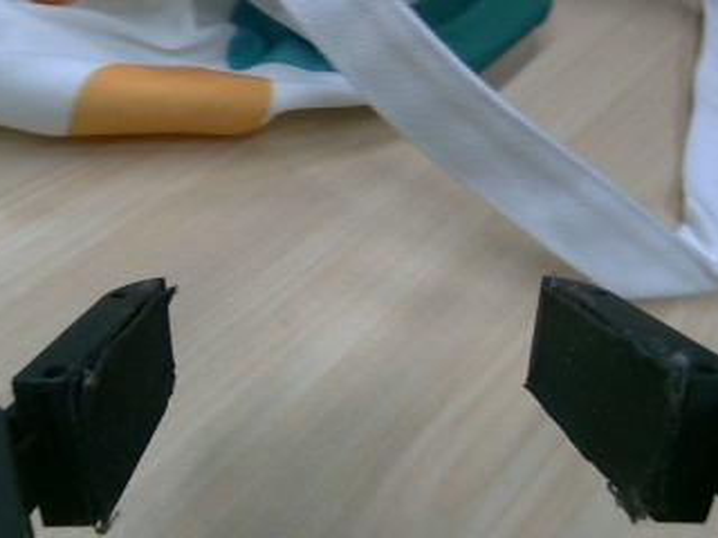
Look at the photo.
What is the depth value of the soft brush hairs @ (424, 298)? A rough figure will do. The camera can't see the soft brush hairs from here.
